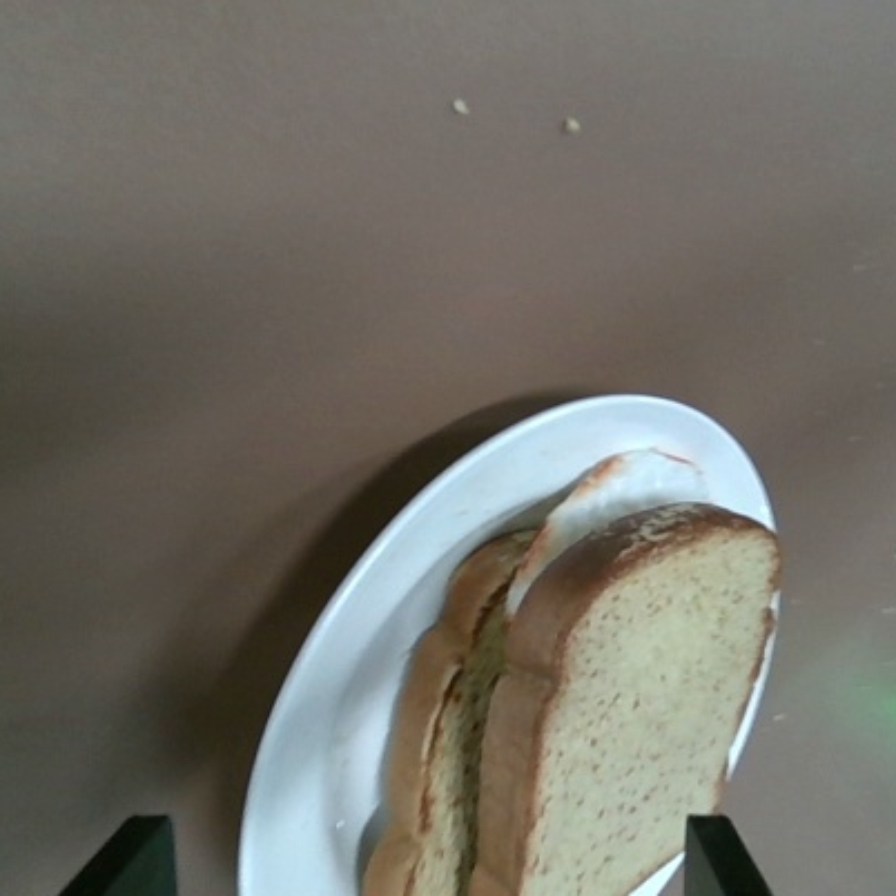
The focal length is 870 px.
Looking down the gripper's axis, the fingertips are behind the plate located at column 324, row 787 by 6.9 cm.
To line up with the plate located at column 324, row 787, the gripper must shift left.
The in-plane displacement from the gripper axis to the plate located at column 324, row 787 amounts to 3.4 cm left and 2.0 cm down.
